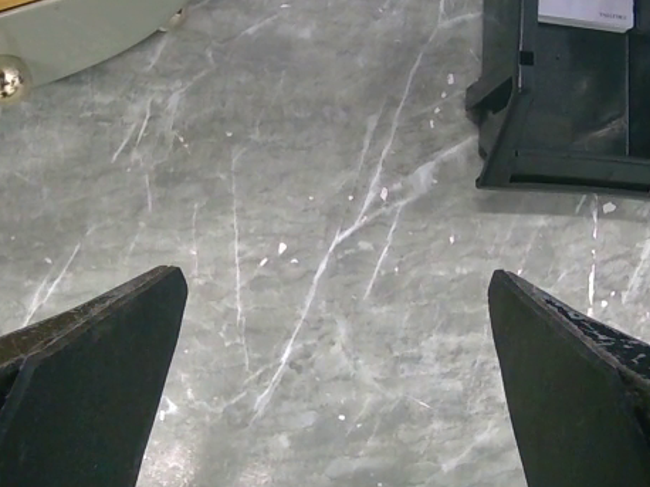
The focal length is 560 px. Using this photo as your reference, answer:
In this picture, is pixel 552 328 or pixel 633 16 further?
pixel 633 16

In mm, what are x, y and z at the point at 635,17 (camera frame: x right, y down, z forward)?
(198, -144, 334)

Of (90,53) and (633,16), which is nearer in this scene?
(90,53)

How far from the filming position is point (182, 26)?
320 millimetres

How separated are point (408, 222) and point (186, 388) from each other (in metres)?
0.156

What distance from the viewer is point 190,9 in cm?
32.0

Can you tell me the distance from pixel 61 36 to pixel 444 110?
0.208 metres

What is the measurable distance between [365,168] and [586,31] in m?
0.170

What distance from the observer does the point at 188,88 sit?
12.56 inches

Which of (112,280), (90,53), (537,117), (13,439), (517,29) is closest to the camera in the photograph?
(13,439)

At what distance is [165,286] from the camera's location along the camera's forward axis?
0.136 meters

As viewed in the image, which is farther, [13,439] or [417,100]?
[417,100]

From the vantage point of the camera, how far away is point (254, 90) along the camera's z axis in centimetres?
32.2

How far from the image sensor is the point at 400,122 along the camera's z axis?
32.9cm

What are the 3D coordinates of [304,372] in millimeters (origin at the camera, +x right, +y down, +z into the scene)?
(-11, 73, 321)

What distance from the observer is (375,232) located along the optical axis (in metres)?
0.326

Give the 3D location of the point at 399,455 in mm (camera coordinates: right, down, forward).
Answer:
(43, 122, 324)

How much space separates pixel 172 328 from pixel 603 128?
0.305 metres

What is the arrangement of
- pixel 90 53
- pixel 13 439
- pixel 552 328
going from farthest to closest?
pixel 90 53 → pixel 552 328 → pixel 13 439

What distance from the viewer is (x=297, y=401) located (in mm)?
320

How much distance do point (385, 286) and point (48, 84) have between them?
221 millimetres

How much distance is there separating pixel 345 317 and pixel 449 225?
0.270 feet

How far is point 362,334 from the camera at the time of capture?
1.063ft
